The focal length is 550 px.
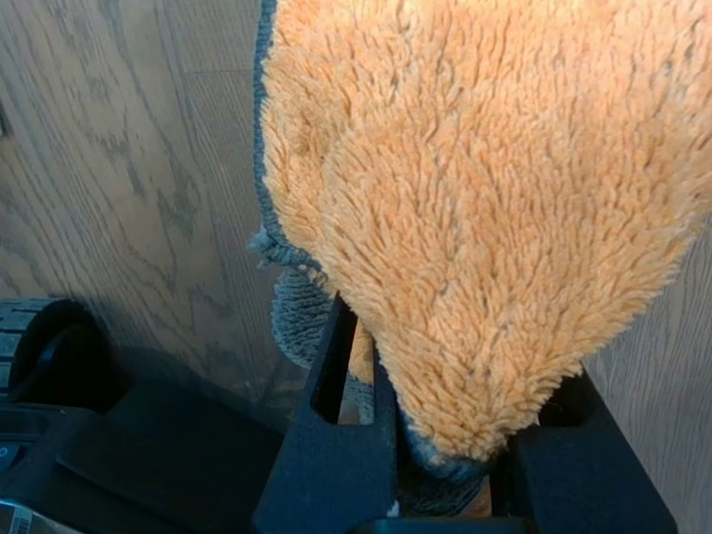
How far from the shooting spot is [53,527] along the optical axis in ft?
1.05

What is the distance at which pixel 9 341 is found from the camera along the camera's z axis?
444 mm

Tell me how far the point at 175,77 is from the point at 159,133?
0.05 m

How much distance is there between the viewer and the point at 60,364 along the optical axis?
474mm

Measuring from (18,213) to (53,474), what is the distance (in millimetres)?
272

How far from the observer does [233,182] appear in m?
0.47

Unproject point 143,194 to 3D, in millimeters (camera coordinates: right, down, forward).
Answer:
(-184, -63, 486)

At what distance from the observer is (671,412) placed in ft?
1.75

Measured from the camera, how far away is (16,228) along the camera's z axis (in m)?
0.51

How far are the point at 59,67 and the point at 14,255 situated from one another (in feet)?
0.62

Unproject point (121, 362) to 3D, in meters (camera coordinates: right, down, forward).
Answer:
(-0.239, 0.097, 0.573)

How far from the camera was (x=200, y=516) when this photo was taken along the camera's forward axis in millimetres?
370

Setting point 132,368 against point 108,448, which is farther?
point 132,368

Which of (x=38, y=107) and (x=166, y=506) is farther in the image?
(x=38, y=107)

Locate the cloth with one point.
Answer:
(506,186)

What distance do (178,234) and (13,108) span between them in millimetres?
160

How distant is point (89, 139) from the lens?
18.36 inches

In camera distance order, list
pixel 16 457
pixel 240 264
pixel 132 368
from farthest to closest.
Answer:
pixel 132 368 > pixel 240 264 > pixel 16 457
